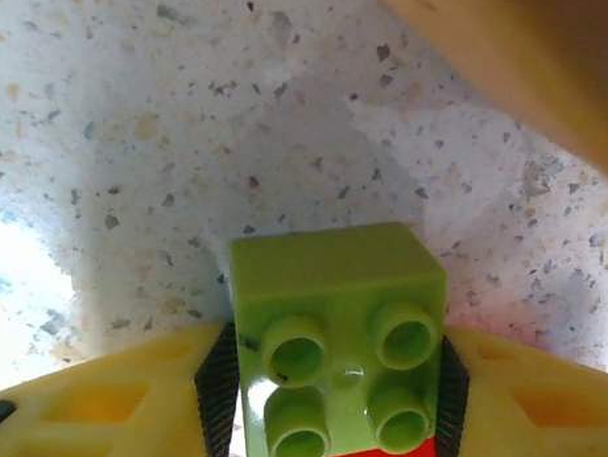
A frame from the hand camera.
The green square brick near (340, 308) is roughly 2.9cm across.
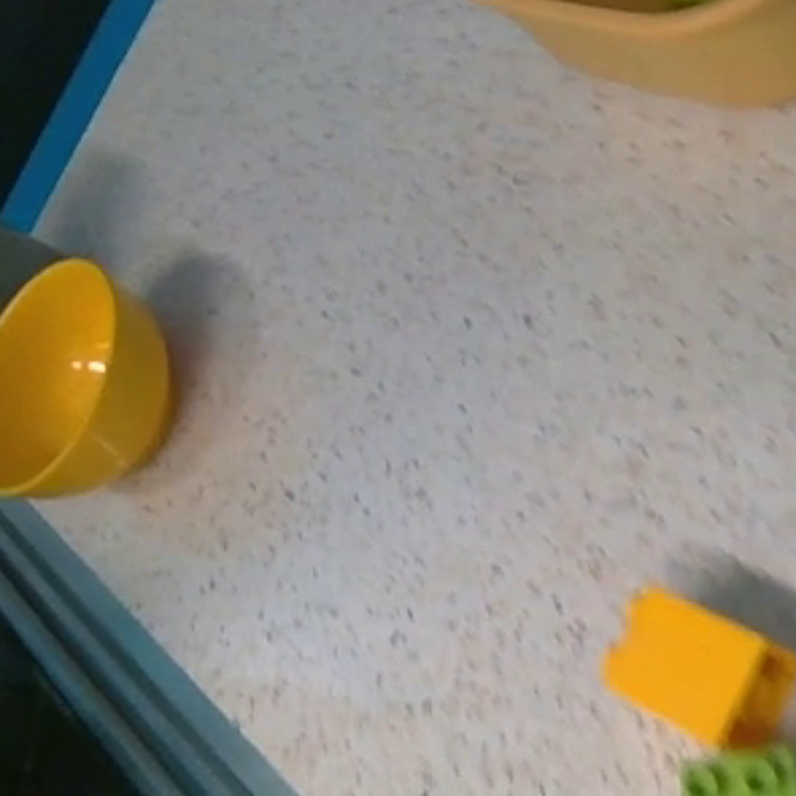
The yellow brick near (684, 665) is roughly 3.0cm across.
